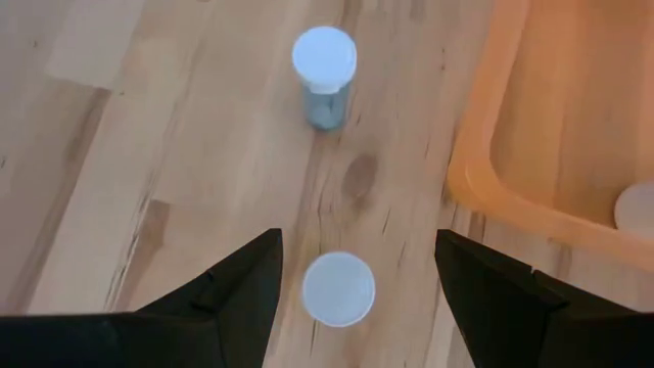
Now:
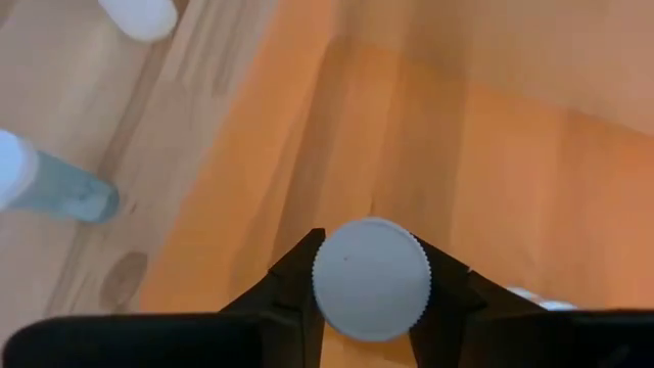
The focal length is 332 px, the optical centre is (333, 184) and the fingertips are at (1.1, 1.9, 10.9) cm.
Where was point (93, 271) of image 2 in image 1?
[333, 169]
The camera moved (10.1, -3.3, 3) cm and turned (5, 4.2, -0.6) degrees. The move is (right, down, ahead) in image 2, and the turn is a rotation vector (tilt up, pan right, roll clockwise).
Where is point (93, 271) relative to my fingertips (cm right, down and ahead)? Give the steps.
Same point in image 1: (333, 169)
Lens distortion: small
With the camera's turn undone = (333, 169) rotated by (-5, -4.2, 0.6) degrees = (309, 198)
Disparity in x = 309 - 93 = 216 px
Pixels from centre = 309 - 333 = -24 px
Depth = (focal length * move right - pixels from centre * move ahead) / disparity = (332 * 10.1 - (-24) * 3) / 216 = (3353.2 - (-72)) / 216 = 3425.2 / 216 = 15.9 cm
Right of the camera: about -11.7 cm
Down from the camera: about 4.2 cm
Offset = (right, down, depth) - fingertips = (-11.7, 4.2, 15.9) - (1.1, 1.9, 10.9) = (-12.8, 2.3, 5.0) cm
Is that point where the fingertips would close? no
